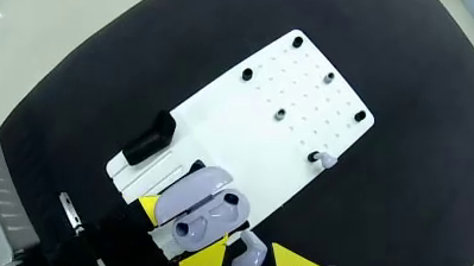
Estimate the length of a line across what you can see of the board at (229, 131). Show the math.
Real size ≈ 15.6 cm
Endpoints: (198, 93), (285, 201)
Apparent size = √((285 - 198)² + (201 - 93)²) = 139 px
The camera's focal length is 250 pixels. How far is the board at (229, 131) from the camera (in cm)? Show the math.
Depth = focal length × real size / apparent size = 250 × 15.6 / 139 = 28.1 cm
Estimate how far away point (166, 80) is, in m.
0.279
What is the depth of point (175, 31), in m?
0.289
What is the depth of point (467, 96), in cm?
32.7
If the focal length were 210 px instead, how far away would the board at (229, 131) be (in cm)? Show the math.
Depth = focal length × real size / apparent size = 210 × 15.6 / 139 = 23.6 cm
